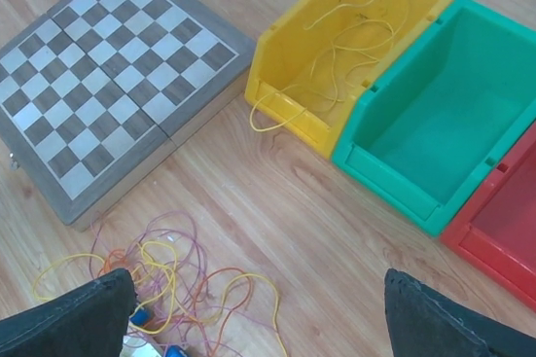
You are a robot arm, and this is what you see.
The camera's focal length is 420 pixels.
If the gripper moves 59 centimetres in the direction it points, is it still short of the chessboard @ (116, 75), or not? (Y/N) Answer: N
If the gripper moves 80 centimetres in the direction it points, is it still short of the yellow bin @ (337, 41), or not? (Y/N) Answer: N
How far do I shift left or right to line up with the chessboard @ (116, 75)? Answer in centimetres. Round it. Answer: 18 centimetres to the left
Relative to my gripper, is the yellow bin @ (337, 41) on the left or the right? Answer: Right
